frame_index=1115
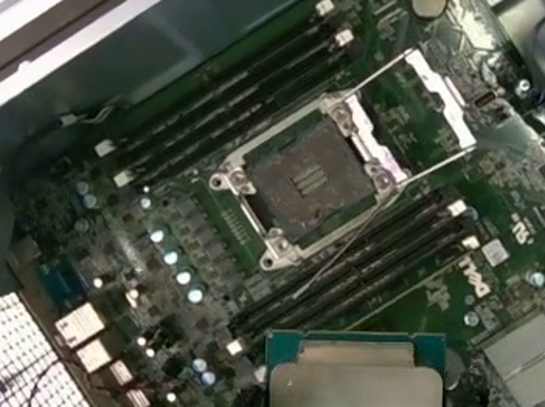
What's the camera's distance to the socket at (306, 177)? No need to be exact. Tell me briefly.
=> Roughly 360 millimetres from the viewpoint.
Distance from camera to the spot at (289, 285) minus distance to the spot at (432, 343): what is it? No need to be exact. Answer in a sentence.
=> The spot at (289, 285) is farther by 202 millimetres.
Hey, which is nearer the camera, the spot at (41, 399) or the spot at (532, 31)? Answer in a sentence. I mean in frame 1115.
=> The spot at (41, 399) sits closer.
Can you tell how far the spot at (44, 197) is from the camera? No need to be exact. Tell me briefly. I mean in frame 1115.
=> About 376 millimetres from the camera.
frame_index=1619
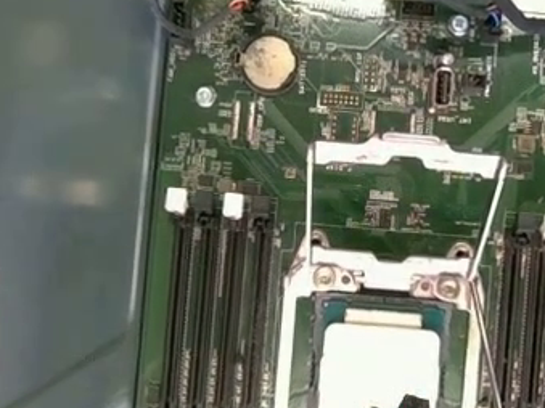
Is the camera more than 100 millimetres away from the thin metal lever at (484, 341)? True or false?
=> true
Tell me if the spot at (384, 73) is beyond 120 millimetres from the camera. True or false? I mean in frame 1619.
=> true
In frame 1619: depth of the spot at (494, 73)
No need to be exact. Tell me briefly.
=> Estimated at 236 millimetres.
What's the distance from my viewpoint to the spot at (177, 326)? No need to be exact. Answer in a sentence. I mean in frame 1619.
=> It's 248 millimetres away.
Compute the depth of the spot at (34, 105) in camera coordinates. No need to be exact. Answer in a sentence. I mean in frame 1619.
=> It's roughly 157 millimetres from the lens.
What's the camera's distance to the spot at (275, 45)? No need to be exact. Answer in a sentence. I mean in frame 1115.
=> That's 356 millimetres.
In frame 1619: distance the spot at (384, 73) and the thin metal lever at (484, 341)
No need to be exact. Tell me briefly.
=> Just about 109 millimetres.
